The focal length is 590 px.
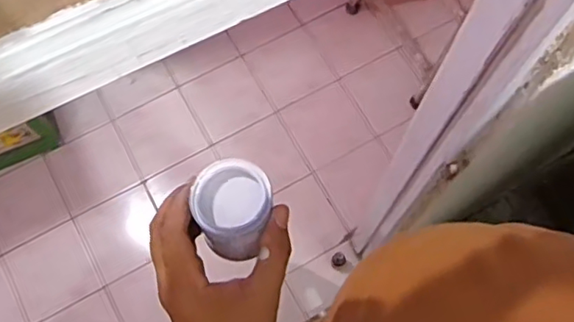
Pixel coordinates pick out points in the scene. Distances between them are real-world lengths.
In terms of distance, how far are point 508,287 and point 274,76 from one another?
2336 mm

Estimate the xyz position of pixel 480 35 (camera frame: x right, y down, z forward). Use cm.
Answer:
(24.4, -15.8, 73.9)

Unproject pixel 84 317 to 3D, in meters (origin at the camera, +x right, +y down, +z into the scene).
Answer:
(-0.885, 0.688, 2.574)

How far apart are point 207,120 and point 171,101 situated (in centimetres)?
18.9

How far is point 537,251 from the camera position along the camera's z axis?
41.8cm

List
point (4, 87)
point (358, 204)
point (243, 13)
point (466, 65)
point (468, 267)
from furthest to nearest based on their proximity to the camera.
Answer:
point (358, 204)
point (466, 65)
point (468, 267)
point (243, 13)
point (4, 87)

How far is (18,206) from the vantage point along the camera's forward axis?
255.4 centimetres

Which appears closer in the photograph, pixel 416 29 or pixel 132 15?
pixel 132 15

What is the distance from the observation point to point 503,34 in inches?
27.71

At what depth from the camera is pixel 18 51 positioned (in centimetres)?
26.0

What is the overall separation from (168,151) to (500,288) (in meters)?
2.322

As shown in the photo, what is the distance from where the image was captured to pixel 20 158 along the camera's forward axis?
2533 millimetres

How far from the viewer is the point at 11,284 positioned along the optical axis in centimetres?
251.8

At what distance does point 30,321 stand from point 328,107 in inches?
62.25

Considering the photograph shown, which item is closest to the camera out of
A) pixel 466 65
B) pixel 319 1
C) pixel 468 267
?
pixel 468 267

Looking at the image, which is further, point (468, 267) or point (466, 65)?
point (466, 65)

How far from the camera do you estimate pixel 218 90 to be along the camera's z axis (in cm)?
266.0

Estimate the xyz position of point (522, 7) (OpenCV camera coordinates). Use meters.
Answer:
(0.262, -0.171, 0.653)

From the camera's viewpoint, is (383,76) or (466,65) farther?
(383,76)

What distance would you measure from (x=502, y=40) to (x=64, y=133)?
7.517ft

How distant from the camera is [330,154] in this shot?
2537 mm

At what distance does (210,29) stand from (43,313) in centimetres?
254.9

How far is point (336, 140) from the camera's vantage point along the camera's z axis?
100.26 inches
